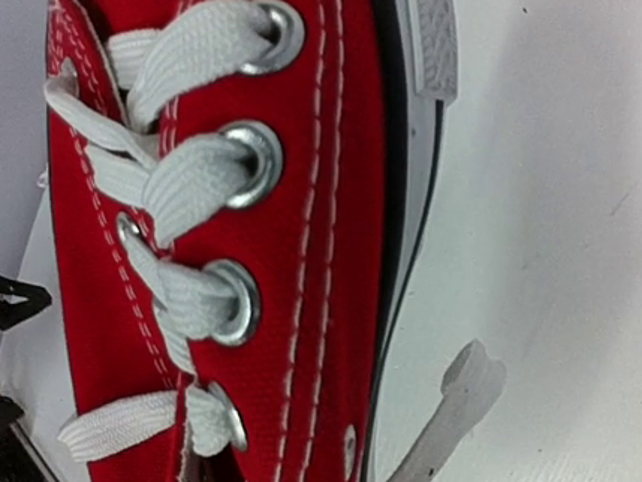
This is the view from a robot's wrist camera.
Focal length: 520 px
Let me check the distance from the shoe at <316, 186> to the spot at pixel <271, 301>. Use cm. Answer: 1.6 centimeters
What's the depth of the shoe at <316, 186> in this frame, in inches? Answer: 2.6 inches
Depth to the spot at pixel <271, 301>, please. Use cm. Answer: 6.7 centimeters
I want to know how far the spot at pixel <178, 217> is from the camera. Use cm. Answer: 7.1 centimeters
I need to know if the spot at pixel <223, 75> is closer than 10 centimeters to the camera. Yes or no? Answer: yes
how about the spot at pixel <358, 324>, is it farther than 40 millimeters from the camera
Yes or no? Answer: yes
